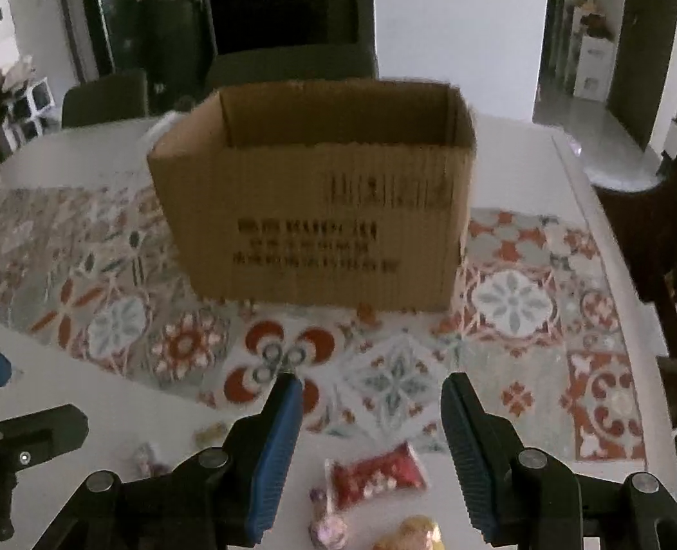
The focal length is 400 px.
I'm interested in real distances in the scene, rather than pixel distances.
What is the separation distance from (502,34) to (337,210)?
4.098 ft

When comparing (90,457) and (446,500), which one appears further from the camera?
(90,457)

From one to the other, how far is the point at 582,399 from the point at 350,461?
17.7 centimetres

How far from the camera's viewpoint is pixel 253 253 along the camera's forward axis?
0.302m

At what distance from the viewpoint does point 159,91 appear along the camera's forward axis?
5.512 ft

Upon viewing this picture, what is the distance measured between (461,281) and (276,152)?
0.665 feet

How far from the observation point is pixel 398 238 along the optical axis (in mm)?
268

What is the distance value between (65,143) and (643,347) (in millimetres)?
1153

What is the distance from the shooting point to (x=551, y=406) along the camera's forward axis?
0.810 feet

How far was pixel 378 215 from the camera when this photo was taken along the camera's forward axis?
0.256 metres

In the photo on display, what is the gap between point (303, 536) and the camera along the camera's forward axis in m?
0.204

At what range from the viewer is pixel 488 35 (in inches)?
43.16

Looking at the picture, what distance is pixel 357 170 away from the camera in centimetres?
23.4

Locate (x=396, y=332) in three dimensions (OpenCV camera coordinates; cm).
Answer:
(4.5, 4.6, 31.1)

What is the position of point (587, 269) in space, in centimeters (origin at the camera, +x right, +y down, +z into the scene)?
(24.6, -0.5, 33.8)

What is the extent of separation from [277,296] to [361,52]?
21.44 inches

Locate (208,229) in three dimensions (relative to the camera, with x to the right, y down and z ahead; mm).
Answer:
(-99, -34, 290)

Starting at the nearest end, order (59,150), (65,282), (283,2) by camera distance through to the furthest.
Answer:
(65,282) → (59,150) → (283,2)

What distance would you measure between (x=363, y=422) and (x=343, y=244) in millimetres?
125

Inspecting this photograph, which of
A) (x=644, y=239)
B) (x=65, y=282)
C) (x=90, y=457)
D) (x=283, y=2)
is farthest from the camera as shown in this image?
(x=283, y=2)

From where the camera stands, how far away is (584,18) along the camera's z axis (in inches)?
95.15

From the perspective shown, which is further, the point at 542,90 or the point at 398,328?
the point at 542,90

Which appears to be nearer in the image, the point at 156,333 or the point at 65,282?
the point at 156,333
